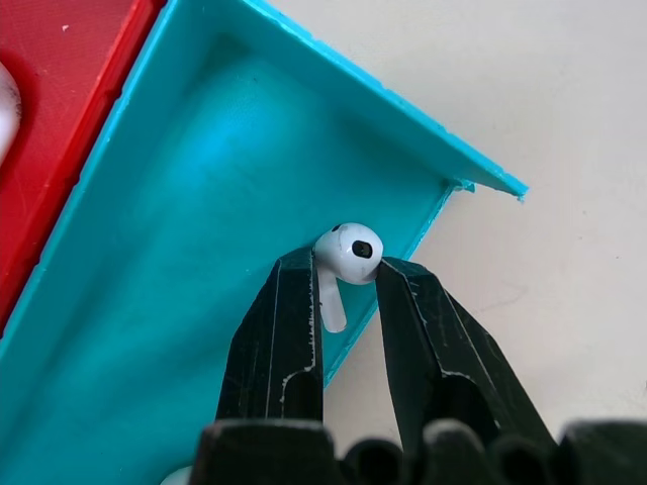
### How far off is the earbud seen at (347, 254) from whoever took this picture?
0.099 metres.

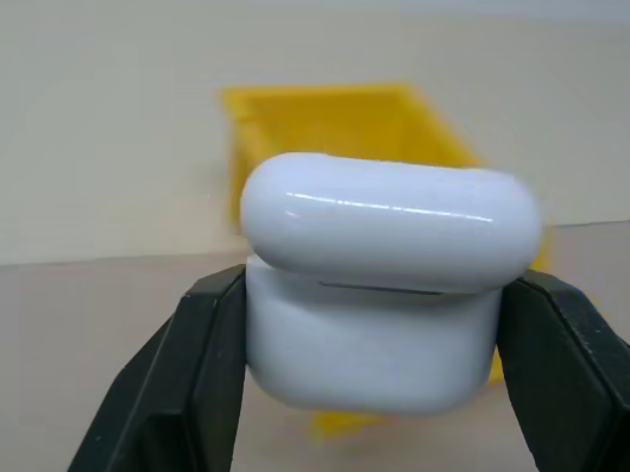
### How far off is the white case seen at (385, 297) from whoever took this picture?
0.082 metres.

